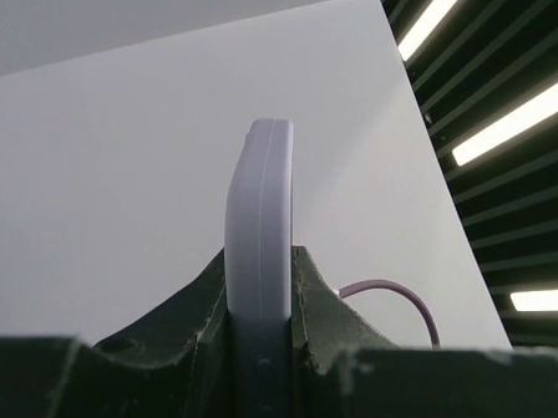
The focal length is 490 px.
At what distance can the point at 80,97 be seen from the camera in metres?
0.917

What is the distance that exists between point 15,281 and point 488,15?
2362 mm

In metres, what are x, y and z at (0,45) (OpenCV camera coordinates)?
(-0.470, -0.277, 0.818)

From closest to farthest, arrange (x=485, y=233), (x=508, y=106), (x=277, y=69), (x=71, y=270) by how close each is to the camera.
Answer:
(x=71, y=270) < (x=277, y=69) < (x=508, y=106) < (x=485, y=233)

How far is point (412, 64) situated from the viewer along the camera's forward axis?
309.0cm

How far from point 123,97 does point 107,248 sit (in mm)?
291

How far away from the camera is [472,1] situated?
8.089 feet

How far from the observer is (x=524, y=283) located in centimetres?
272.8

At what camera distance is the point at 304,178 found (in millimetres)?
972

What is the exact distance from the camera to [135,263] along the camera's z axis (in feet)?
2.845

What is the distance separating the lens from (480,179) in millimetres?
2807

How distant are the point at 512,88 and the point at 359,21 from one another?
164.7 cm

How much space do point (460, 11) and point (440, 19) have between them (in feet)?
0.428

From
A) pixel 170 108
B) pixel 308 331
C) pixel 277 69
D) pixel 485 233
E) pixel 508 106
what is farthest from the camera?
pixel 485 233

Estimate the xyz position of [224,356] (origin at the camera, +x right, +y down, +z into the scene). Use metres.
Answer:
(-0.010, 0.027, 0.090)

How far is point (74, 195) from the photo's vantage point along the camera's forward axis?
872 mm

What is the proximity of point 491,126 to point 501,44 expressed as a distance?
43.3cm

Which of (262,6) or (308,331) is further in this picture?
(262,6)

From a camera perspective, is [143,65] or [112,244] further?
[143,65]

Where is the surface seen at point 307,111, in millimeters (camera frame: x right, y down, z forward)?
(58, -202, 1007)

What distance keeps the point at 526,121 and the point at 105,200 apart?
2149mm

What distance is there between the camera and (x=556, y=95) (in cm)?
214.1

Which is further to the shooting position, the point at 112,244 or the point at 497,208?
the point at 497,208
